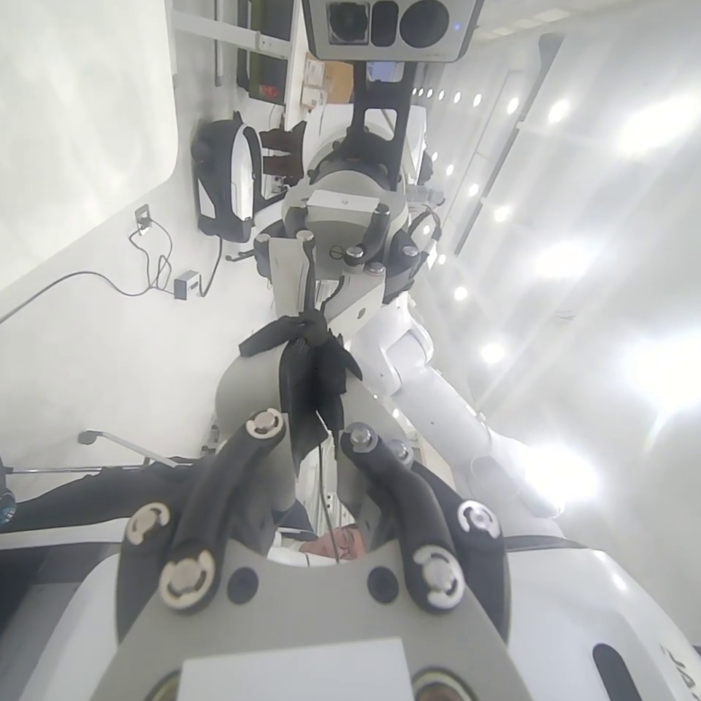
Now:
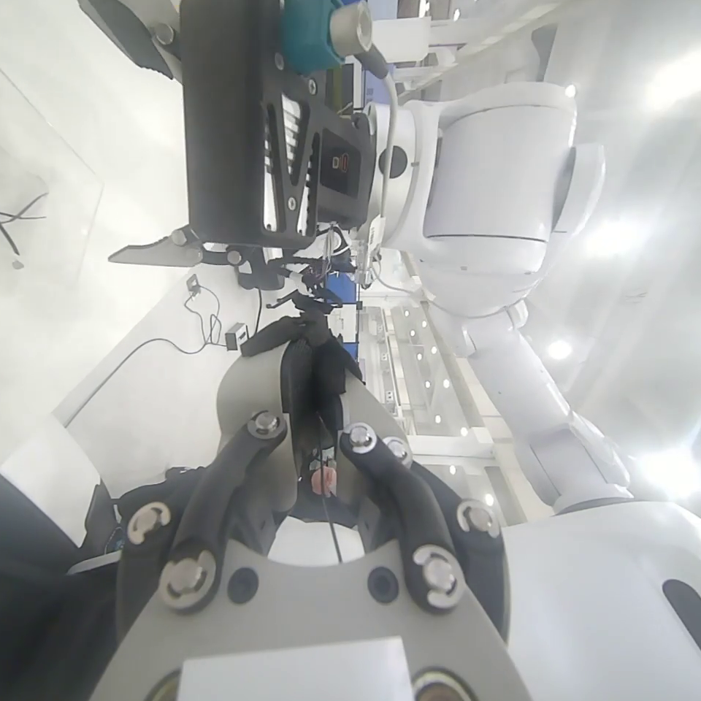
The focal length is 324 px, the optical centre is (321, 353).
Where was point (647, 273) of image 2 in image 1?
[580, 300]
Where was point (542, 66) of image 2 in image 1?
[541, 74]
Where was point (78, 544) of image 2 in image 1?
out of view
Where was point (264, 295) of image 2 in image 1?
[225, 245]
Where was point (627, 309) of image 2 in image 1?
[556, 329]
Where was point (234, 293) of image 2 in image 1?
[191, 237]
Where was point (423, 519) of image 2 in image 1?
on the gripper
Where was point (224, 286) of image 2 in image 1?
[180, 226]
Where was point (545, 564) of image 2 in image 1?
hidden
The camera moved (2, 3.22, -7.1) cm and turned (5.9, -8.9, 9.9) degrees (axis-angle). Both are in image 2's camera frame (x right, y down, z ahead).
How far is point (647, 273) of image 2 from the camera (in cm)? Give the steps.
In image 1: (580, 300)
Lens distortion: small
With the camera's turn undone = (580, 300) rotated by (-5.9, 8.9, -9.9) degrees = (655, 274)
Parallax in x = 655 − 647 = 8 px, too small to triangulate
Depth by eye ≈ 359.6 cm
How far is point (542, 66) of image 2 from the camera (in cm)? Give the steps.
In image 1: (541, 74)
Lens distortion: small
With the camera's turn undone = (541, 74) rotated by (-5.9, 8.9, -9.9) degrees = (546, 64)
Parallax in x = 546 − 542 = 4 px, too small to triangulate
Depth by eye ≈ 462.0 cm
